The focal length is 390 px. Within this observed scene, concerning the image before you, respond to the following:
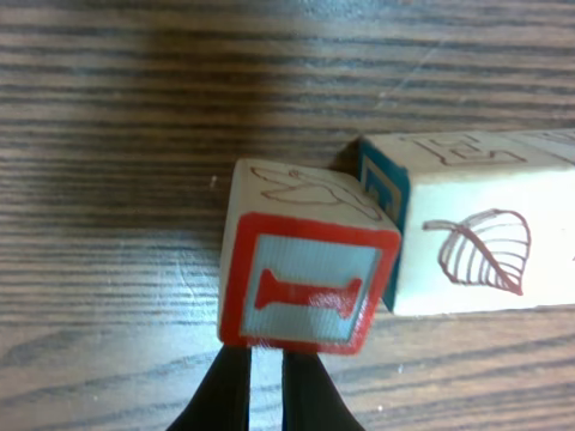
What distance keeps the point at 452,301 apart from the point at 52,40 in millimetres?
95

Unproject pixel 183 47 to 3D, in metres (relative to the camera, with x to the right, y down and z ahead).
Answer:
(-0.022, -0.035, 0.079)

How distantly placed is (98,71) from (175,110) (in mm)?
17

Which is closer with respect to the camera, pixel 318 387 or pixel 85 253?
pixel 318 387

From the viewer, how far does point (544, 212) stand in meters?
0.07

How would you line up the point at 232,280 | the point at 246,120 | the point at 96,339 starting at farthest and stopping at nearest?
the point at 96,339 → the point at 246,120 → the point at 232,280

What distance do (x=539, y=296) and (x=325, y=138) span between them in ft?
0.18

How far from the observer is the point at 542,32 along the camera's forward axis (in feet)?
0.29

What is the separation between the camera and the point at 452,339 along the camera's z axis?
0.12 metres

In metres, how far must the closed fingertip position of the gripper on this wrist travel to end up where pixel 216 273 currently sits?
0.02

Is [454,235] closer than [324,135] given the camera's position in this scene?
Yes

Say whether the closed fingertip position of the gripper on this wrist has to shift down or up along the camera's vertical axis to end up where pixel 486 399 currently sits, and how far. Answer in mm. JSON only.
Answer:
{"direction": "down", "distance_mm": 29}

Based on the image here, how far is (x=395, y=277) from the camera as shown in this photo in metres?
0.07

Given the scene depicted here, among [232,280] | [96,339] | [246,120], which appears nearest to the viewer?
[232,280]

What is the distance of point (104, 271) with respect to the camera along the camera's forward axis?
99 millimetres

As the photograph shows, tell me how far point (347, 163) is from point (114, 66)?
5.6cm

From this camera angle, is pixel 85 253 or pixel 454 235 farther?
pixel 85 253

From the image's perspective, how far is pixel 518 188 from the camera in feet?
0.23

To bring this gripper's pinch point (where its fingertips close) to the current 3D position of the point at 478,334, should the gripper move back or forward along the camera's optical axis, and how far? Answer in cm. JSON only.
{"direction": "forward", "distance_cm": 2.9}

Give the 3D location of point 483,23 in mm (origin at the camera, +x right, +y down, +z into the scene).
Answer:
(41, -41, 85)

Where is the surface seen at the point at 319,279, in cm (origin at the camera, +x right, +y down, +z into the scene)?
(0.5, 1.1, 6.8)

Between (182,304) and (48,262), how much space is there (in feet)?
0.12

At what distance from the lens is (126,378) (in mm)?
116

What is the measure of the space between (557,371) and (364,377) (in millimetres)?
66

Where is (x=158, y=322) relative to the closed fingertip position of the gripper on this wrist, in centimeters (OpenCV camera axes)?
(-2.9, -0.3, 1.3)

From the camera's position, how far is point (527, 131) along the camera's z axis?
9.4cm

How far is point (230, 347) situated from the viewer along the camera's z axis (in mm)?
81
